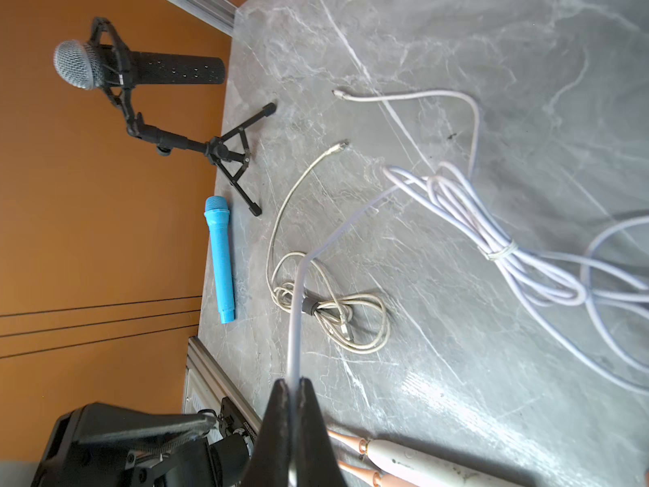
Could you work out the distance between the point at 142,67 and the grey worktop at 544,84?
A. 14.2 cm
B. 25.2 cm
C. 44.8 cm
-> C
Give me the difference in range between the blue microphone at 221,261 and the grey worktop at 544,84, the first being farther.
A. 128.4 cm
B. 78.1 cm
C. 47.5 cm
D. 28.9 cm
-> D
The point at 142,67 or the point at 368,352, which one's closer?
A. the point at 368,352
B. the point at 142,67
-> A
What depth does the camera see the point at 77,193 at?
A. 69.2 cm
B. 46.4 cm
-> B
